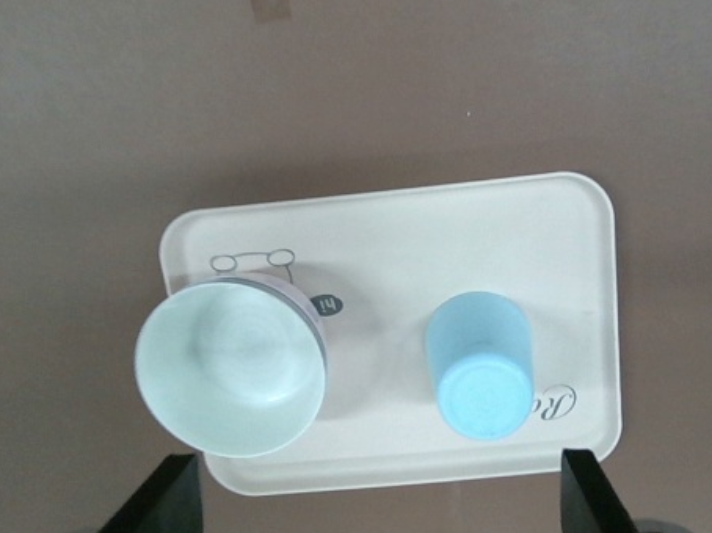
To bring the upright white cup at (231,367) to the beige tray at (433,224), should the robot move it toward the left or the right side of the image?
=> Right
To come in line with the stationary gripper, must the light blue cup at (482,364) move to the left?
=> Yes
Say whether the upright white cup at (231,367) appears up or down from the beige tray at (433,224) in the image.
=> Down
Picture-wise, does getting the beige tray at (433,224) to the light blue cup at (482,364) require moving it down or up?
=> Down
